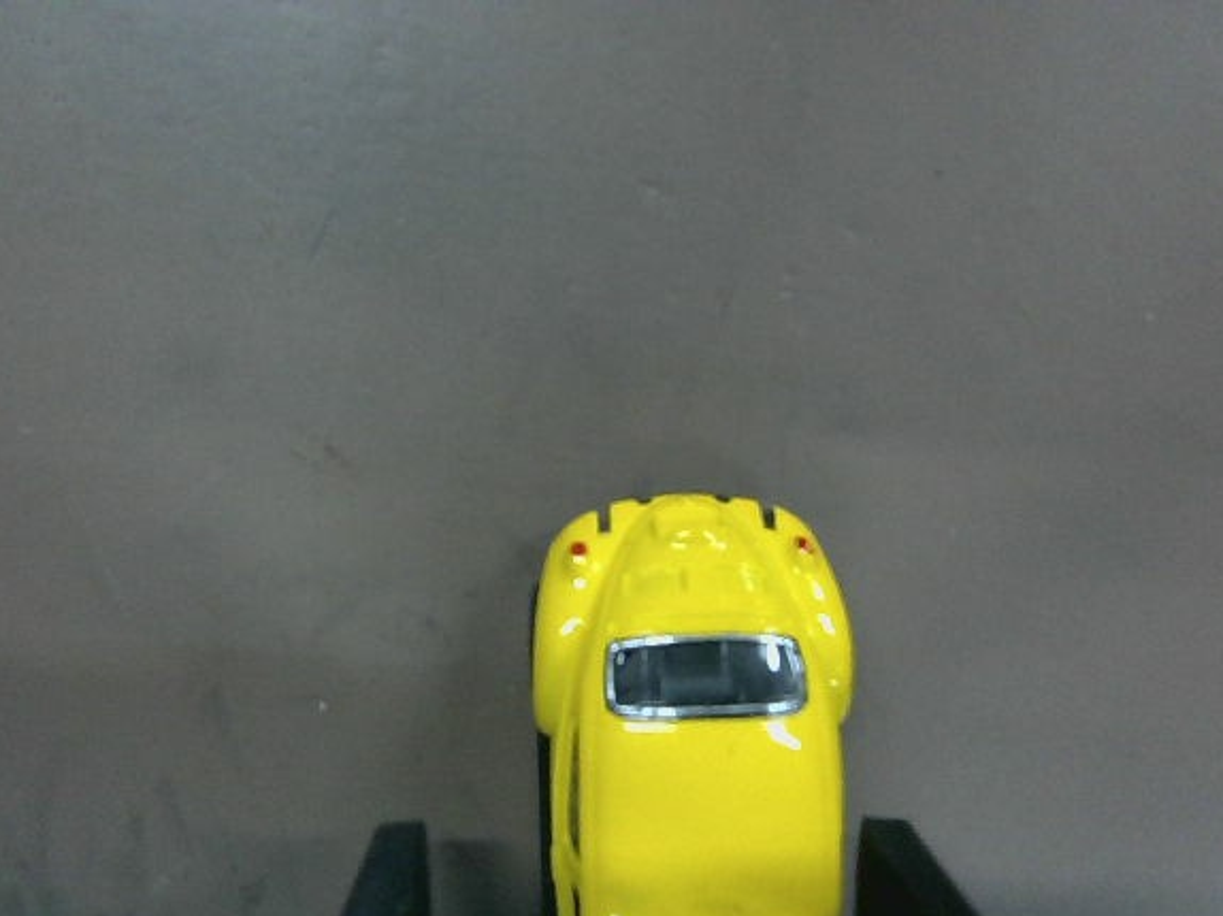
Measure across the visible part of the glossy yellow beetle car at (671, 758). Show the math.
Actual size ≈ 4.2 cm
Endpoints: (542, 758), (840, 758)
Apparent size = 840 − 542 = 298 px
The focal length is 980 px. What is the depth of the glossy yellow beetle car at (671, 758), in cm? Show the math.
Depth = focal length × actual size / apparent size = 980 × 4.2 / 298 = 13.8 cm
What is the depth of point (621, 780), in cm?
12.6
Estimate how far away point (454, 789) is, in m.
0.166
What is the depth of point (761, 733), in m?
0.127
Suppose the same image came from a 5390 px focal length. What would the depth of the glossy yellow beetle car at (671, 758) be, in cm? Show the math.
Depth = focal length × actual size / apparent size = 5390 × 4.2 / 298 = 76.0 cm
